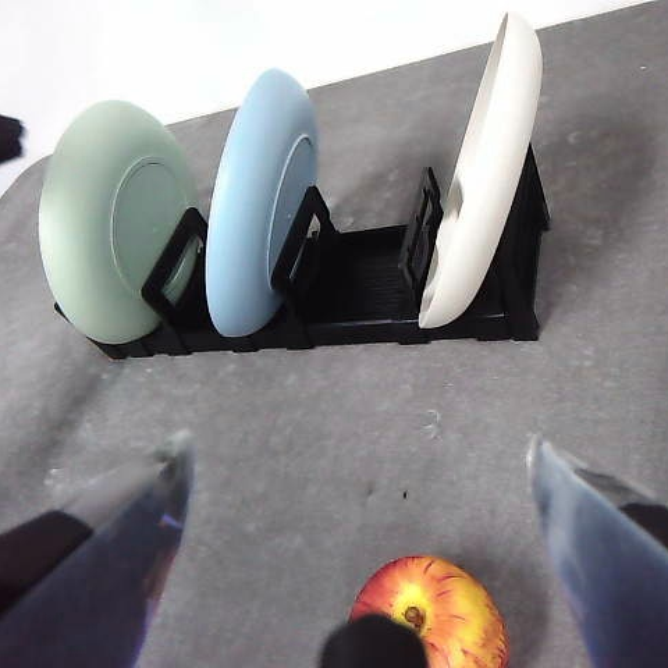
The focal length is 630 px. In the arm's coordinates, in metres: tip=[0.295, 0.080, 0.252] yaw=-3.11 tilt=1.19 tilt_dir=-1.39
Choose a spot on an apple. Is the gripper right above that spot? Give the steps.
Apple: pixel (430, 606)
Going straight down, the gripper lands: below the picture
Gap right in the picture ≈ -0.030 m
Gap up in the picture ≈ 0.038 m
Picture right, in the arm's axes = (cos(yaw), sin(yaw)) = (cos(-3.11), sin(-3.11)) = (-1.000, -0.032)
Picture up, in the arm's axes = (-sin(yaw), cos(yaw)) = (0.032, -1.000)
Move = gap right × picture right + gap up × picture up = -0.030 × (-1.000, -0.032) + 0.038 × (0.032, -1.000) = (0.031, -0.037) m
Goal = tip + move = (0.295, 0.080) + (0.031, -0.037) = (0.326, 0.043) m
Length of the move = √(0.031² + (-0.037)²) = 0.048 m
Lined up (within 0.02 m)? 0.048 ≥ 0.02, so no
